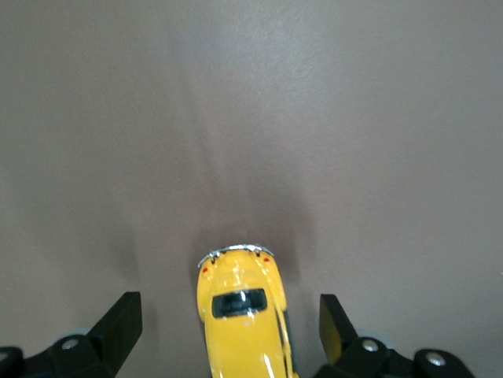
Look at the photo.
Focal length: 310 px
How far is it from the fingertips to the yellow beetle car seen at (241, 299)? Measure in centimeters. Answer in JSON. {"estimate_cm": 1.9}
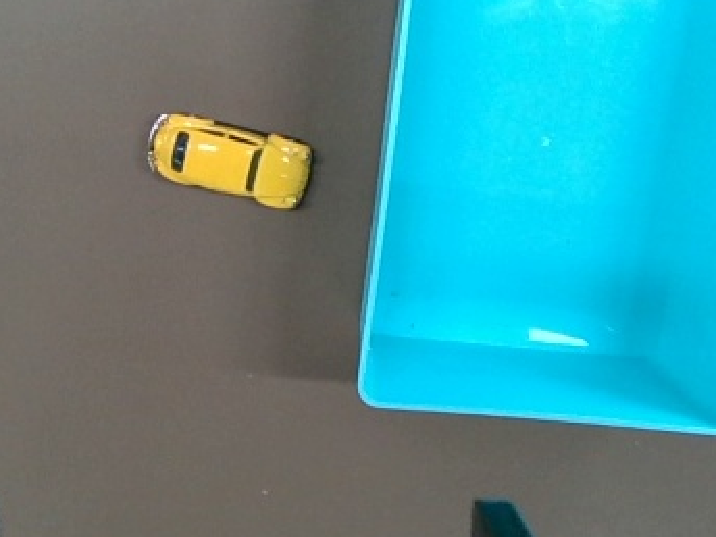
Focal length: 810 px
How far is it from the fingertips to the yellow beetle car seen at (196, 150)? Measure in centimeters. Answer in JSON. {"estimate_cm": 38.7}
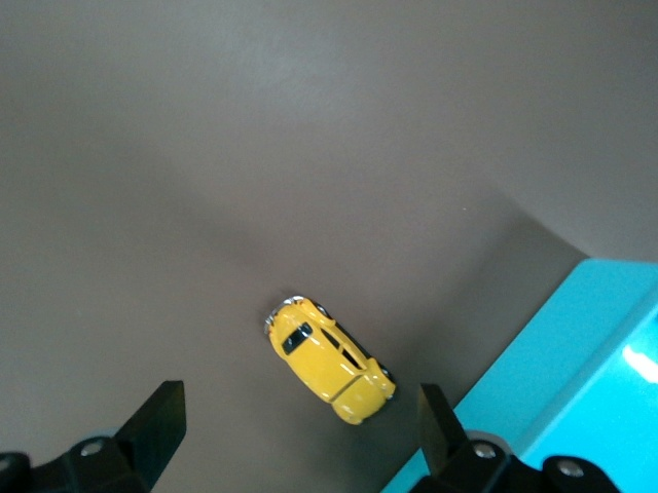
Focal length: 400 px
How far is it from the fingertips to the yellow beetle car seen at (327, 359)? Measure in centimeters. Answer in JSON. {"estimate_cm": 12.0}
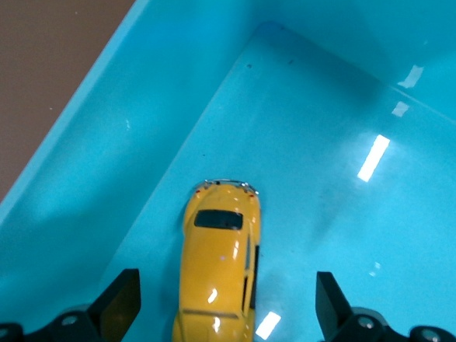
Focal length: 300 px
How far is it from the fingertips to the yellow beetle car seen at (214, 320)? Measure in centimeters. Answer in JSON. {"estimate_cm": 2.3}
